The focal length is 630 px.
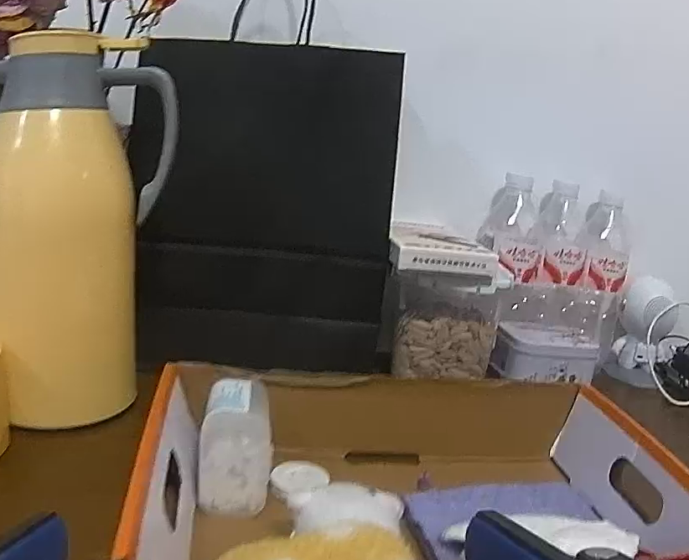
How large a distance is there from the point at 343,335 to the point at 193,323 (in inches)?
5.79

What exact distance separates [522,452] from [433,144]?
1.199ft

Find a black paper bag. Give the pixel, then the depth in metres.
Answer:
(272, 197), 0.587 metres

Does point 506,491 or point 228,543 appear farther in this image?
point 506,491

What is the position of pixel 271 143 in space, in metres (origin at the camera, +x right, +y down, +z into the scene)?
(-0.066, -0.129, 0.578)

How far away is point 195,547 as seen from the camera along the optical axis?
13.08 inches

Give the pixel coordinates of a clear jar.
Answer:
(235,448)

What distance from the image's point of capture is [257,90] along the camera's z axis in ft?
1.87

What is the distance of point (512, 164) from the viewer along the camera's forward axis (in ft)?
2.35

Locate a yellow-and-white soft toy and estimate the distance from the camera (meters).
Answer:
(331, 541), 0.268 meters

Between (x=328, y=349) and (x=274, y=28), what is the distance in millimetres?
354

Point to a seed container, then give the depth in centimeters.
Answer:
(444, 323), 61.2 centimeters

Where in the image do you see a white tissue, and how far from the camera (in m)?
(574,532), 0.329 m

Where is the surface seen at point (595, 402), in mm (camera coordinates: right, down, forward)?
(199, 90, 458)

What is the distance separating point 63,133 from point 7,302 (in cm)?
13.4

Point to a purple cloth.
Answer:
[494,500]

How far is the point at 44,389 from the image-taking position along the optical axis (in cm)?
43.5

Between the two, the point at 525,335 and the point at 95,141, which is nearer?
the point at 95,141

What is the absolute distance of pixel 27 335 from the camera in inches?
16.76

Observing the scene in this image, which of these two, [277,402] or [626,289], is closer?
[277,402]

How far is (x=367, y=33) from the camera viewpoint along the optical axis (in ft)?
2.19

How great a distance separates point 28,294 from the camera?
42.2cm

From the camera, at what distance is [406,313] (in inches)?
24.08
